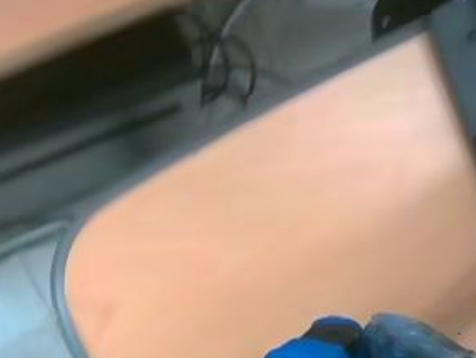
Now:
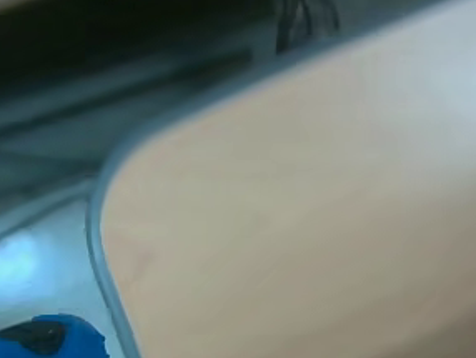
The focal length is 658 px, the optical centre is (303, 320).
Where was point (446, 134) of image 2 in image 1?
[361, 179]
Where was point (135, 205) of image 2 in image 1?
[94, 267]
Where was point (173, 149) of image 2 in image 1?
[124, 214]
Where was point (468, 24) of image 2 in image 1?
[369, 84]
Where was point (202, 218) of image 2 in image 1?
[155, 273]
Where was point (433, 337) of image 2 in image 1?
hidden
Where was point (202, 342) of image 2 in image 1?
out of view
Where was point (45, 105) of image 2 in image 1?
out of view
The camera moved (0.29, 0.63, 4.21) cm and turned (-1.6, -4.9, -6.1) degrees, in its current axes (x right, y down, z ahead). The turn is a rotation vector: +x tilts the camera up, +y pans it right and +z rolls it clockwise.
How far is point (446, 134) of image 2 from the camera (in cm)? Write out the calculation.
In image 1: (361, 179)
Lens distortion: small
With the camera's turn undone = (361, 179) rotated by (1.6, 4.9, 6.1) degrees = (435, 168)
Parallax in y = 168 − 134 = 34 px
Pixels from centre = 168 − 320 = -152 px
Depth = (focal length × move down − pixels from centre × move ahead) / parallax = (658 × 0.63 − (-152) × 4.21) / 34 = (414.54 − (-639.92)) / 34 = 1054.46 / 34 = 31.0 cm
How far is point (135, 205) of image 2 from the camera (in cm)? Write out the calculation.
In image 1: (94, 267)
Lens distortion: small
With the camera's turn undone = (94, 267) rotated by (1.6, 4.9, 6.1) degrees = (161, 231)
Parallax in x = 161 − 135 = 26 px
Pixels from centre = 161 − 303 = -142 px
Depth = (focal length × move right − pixels from centre × move ahead) / parallax = (658 × 0.29 − (-142) × 4.21) / 26 = (190.82 − (-597.82)) / 26 = 788.64 / 26 = 30.3 cm
